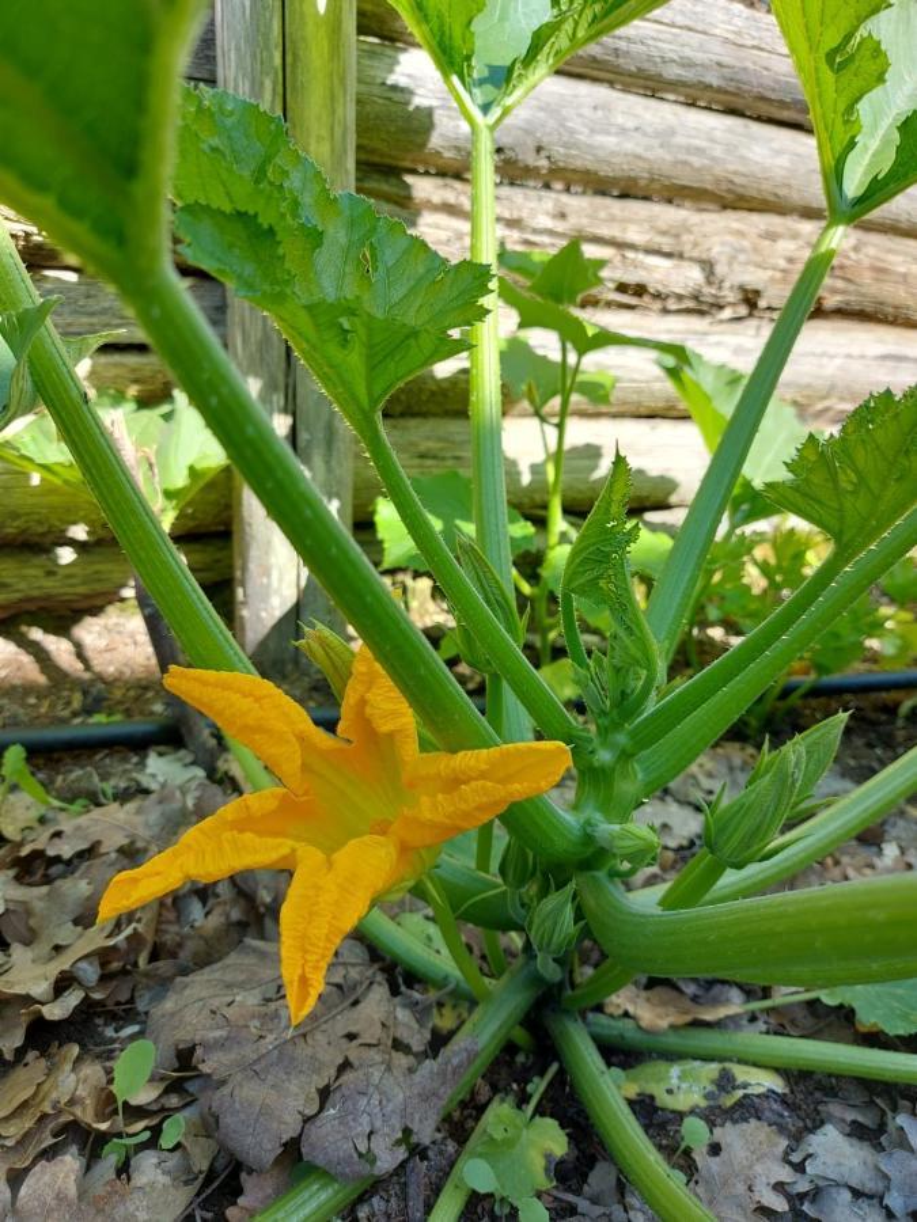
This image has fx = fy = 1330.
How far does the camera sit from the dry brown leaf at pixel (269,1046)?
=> 52.9 cm
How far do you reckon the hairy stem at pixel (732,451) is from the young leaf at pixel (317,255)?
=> 22.3 cm
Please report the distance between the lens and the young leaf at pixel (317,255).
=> 42.1 cm
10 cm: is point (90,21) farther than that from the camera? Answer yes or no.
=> yes
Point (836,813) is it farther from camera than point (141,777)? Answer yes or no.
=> no
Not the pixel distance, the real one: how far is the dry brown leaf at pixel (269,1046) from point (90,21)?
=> 38.9 cm
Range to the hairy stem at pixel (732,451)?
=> 56.8 cm
